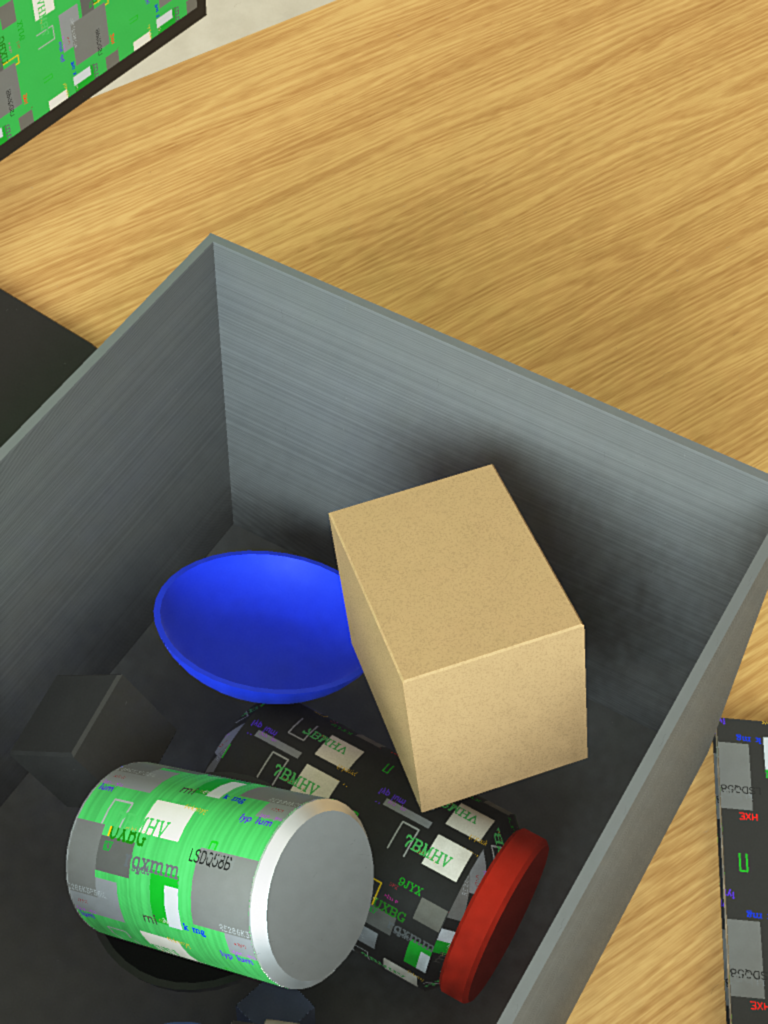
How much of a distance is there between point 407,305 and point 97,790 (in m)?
0.475

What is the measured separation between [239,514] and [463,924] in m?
0.306

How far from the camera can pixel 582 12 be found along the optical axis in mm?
1264

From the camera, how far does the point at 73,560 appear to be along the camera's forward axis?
779mm

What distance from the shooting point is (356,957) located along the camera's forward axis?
2.552 feet

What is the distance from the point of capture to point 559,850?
81.6 cm

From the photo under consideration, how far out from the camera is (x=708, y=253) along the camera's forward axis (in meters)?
1.097

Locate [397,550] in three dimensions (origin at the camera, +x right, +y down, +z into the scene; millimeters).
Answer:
(6, 16, 689)

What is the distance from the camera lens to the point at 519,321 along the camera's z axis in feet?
3.450

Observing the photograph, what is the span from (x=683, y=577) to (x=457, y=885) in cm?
17.8

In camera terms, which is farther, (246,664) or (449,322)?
(449,322)

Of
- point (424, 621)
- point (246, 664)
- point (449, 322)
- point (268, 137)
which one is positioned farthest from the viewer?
point (268, 137)

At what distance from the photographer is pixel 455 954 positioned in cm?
71.0

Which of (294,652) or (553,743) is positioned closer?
(553,743)

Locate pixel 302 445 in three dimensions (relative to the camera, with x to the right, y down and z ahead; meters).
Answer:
(-0.042, -0.035, 0.847)

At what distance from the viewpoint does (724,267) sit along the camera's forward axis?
1.089 meters

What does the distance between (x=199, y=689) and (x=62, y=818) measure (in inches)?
3.94
